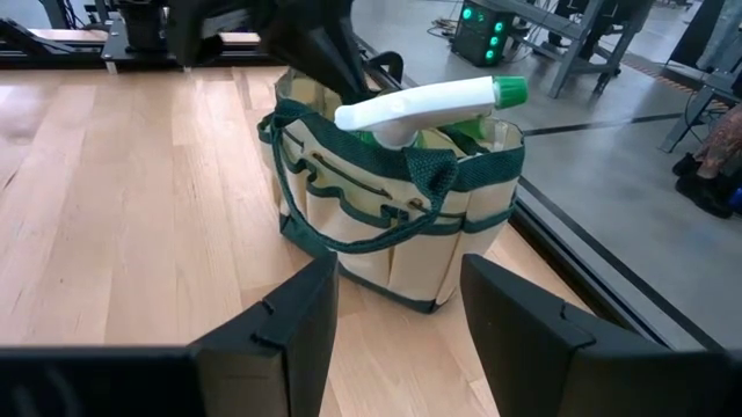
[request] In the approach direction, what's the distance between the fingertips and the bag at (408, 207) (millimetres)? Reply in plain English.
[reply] In the pointing direction, the distance still to close between the jaws and the bag at (408, 207) is 117 mm.
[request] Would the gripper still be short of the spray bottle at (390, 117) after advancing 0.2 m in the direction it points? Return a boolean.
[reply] false
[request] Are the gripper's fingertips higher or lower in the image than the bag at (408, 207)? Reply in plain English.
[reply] In the image, the gripper's fingertips appear lower than the bag at (408, 207).
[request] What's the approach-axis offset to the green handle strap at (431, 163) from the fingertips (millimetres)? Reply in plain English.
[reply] Ignoring sideways offset, the green handle strap at (431, 163) is ahead of the fingertips along the approach axis by 102 mm.
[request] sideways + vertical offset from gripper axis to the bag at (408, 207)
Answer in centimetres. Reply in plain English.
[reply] In the gripper's frame, pointing the fingers straight at the bag at (408, 207) calls for a shift of 1.2 cm right and 2.3 cm down.
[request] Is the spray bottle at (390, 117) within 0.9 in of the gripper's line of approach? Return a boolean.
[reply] false
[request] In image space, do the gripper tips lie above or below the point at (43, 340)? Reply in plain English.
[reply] The gripper tips appear above the point at (43, 340) in the image.
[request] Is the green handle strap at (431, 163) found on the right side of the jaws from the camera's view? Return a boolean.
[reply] true
